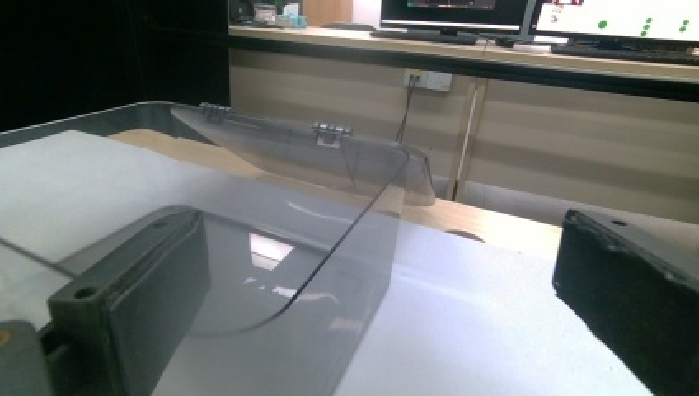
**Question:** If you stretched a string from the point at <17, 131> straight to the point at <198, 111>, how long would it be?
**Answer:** 11.3 centimetres

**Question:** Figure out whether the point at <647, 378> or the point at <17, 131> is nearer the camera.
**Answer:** the point at <647, 378>

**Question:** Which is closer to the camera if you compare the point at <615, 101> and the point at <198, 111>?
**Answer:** the point at <198, 111>

